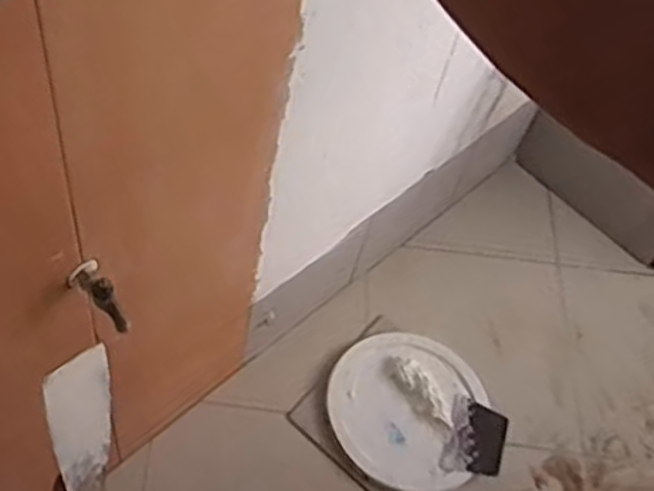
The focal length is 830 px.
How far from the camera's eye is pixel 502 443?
5.973ft

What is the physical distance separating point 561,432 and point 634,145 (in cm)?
161.1

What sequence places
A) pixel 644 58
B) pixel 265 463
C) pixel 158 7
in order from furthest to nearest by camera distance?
1. pixel 265 463
2. pixel 158 7
3. pixel 644 58

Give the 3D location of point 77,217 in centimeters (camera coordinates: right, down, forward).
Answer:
(-26.5, -2.8, 84.9)

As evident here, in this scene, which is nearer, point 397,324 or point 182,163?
point 182,163

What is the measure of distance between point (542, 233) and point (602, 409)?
0.41m

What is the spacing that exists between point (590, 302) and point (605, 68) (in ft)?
5.68

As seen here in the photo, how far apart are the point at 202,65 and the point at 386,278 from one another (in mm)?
1240

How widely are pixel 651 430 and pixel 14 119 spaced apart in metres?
1.69

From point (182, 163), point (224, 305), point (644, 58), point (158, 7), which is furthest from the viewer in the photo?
point (224, 305)

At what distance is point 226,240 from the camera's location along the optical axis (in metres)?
1.22

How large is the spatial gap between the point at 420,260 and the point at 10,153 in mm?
1448

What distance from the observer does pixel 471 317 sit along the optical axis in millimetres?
2024

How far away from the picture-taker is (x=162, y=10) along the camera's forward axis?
0.71m

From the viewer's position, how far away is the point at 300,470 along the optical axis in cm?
174.2

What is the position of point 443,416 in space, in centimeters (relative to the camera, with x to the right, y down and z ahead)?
(22.9, 35.2, 184.5)

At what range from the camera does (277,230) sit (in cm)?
163.0

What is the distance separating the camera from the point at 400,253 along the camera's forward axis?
203.4 centimetres

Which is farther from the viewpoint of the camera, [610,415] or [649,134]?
[610,415]

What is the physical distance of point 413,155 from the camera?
67.18 inches

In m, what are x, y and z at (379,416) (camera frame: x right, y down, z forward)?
(0.097, 0.353, 1.817)

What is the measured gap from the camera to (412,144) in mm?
1699
